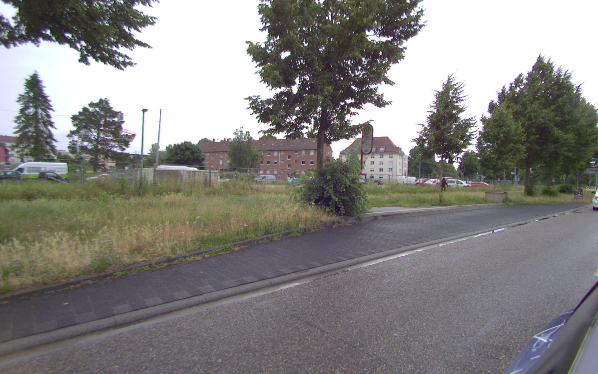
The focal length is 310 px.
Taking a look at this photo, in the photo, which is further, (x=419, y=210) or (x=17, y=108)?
(x=17, y=108)

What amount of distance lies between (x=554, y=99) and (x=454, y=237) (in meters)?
31.1

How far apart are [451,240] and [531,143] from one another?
1058 inches

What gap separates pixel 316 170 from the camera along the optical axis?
11.0m

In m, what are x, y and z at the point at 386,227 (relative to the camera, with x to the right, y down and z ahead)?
(2.80, 1.29, 9.42)

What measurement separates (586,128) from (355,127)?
35.0m

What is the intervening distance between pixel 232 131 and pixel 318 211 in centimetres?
6737

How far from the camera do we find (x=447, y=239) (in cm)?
810

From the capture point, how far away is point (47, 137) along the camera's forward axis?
5867 cm

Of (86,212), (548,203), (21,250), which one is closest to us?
(21,250)

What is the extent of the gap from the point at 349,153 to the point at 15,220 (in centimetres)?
2685

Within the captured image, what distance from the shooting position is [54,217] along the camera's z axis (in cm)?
758

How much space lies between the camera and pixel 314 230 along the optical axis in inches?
334

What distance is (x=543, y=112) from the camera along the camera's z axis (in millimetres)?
27132

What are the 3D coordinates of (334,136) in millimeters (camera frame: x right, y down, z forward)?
(1557, -1768, 12264)

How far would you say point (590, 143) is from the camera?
3502cm

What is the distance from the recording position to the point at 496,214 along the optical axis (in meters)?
14.6

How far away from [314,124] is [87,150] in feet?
220

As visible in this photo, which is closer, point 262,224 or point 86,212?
point 262,224

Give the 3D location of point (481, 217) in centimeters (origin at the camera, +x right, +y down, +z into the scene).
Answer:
(796, 139, 1322)

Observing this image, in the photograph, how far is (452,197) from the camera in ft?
67.0

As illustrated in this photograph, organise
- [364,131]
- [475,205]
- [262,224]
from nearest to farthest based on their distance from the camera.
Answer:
[262,224]
[364,131]
[475,205]

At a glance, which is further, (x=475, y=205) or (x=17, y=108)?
(x=17, y=108)
